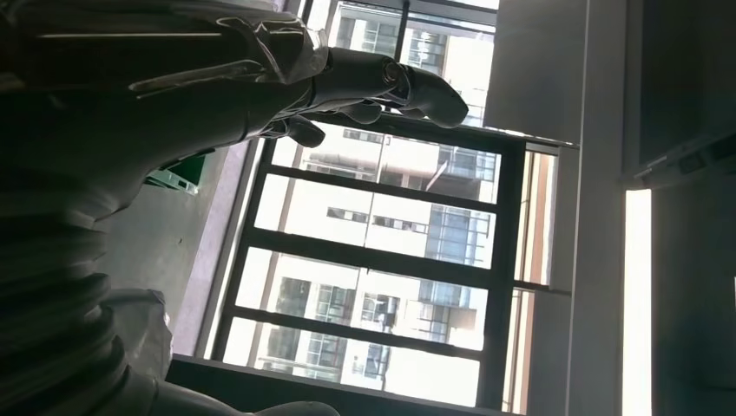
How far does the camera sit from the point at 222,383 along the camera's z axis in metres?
0.396

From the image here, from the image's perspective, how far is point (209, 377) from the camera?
1.299ft
